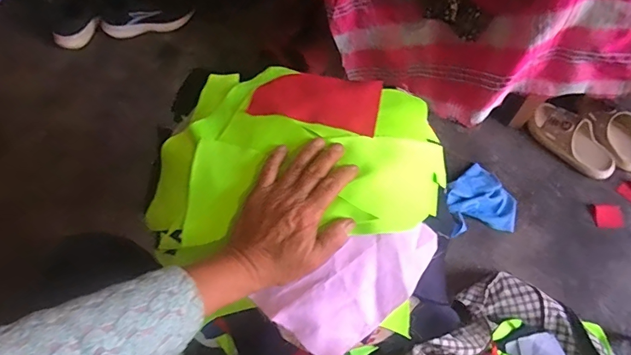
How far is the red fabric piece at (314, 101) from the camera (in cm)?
49.3
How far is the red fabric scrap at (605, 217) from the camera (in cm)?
94.0
